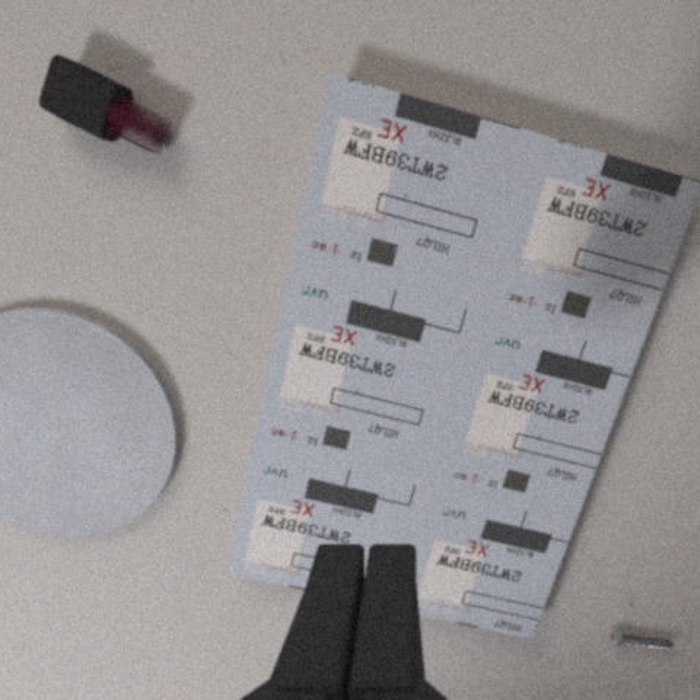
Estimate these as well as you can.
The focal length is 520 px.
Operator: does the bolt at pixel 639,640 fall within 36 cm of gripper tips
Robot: Yes
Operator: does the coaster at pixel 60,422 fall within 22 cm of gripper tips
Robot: Yes
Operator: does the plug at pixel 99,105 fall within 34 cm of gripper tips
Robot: Yes
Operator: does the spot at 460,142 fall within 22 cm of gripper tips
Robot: Yes
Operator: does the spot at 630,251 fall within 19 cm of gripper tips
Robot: Yes
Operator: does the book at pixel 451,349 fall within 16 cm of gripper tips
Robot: Yes
